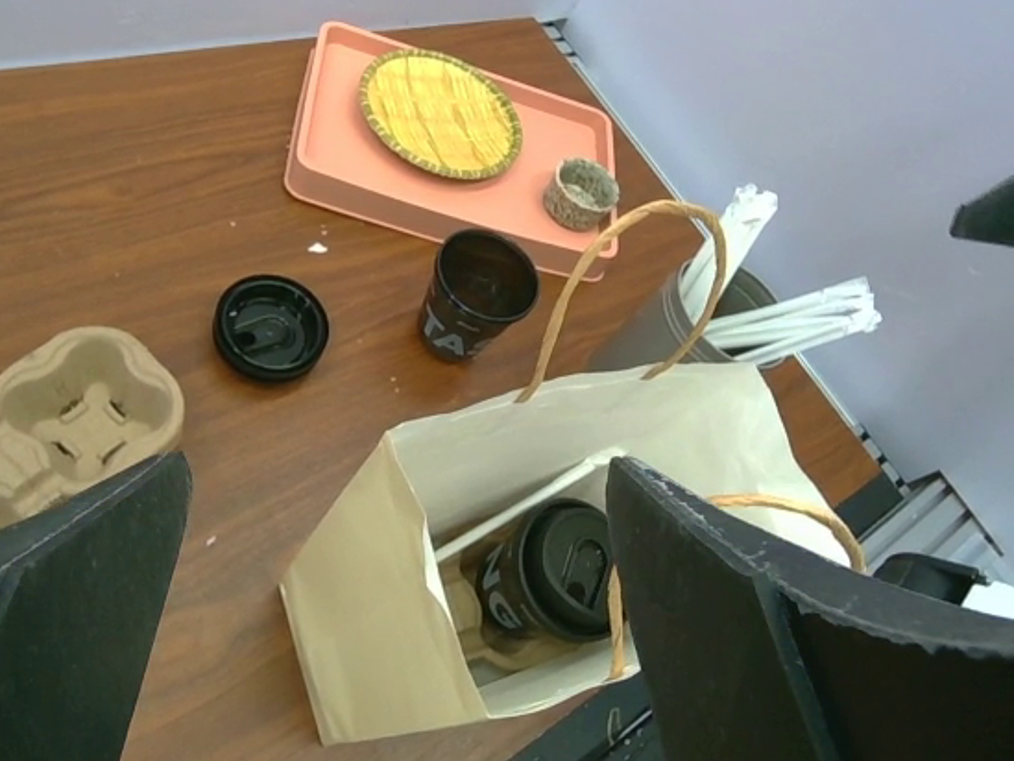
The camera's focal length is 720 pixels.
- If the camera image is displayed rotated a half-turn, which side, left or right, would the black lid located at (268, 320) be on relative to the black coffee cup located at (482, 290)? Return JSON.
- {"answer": "right"}
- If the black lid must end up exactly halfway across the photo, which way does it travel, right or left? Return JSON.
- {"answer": "right"}
